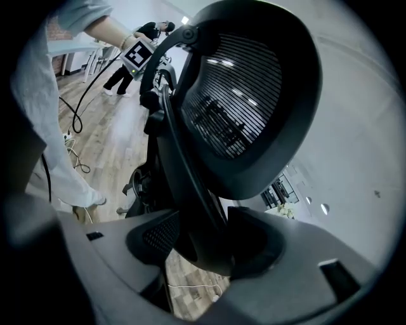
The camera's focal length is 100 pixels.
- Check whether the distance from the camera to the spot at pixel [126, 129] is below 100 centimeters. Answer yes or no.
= no
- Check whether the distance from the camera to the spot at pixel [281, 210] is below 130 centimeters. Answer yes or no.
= yes
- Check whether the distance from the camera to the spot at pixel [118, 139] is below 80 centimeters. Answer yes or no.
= no
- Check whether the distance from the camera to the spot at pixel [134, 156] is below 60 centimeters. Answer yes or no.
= no
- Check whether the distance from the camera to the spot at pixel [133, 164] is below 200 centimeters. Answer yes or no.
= yes
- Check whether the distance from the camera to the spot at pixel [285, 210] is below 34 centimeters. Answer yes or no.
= no
